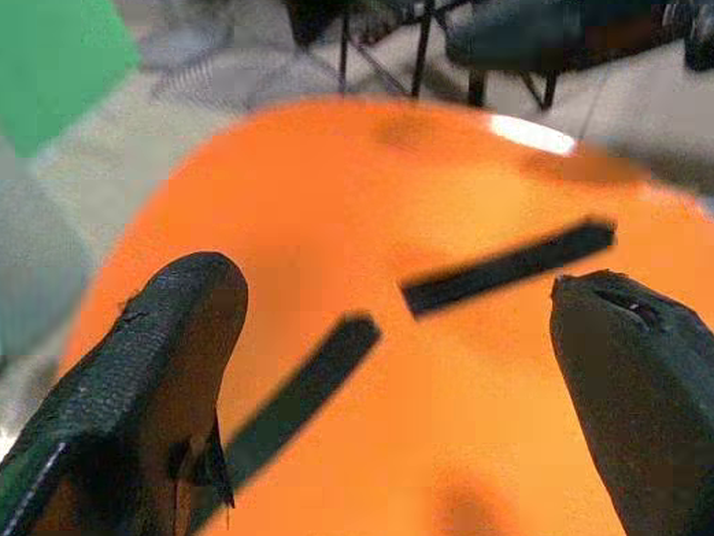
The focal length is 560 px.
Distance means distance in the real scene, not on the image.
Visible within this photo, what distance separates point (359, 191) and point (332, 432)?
0.105 meters

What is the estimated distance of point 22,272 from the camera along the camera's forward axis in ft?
0.728

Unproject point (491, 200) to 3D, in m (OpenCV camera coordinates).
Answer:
(0.054, -0.027, 0.223)

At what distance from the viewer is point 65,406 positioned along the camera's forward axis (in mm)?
62

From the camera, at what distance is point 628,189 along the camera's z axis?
207mm

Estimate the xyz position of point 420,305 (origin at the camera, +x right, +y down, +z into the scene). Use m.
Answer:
(0.023, 0.013, 0.201)

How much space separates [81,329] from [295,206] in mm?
99

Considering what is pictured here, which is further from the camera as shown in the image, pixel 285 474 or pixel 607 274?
pixel 285 474

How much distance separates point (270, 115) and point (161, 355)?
0.223 m

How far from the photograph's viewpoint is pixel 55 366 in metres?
0.228

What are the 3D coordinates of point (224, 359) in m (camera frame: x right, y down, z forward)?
(-0.022, 0.015, 0.093)

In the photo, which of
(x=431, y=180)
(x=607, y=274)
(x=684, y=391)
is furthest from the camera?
(x=431, y=180)

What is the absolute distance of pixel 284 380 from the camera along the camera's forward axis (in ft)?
0.631

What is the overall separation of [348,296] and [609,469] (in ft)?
0.439

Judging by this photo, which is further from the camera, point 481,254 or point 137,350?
point 481,254

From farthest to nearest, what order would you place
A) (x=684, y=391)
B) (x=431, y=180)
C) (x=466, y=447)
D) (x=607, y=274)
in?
1. (x=431, y=180)
2. (x=466, y=447)
3. (x=607, y=274)
4. (x=684, y=391)

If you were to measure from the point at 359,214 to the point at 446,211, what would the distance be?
3.5 cm

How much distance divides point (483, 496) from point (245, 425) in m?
0.077

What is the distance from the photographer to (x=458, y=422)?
17.2 centimetres

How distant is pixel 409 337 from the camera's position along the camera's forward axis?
0.194 meters

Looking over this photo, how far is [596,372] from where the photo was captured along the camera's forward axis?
0.284ft

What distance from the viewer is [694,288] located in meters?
0.178

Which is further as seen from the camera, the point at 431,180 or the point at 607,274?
the point at 431,180
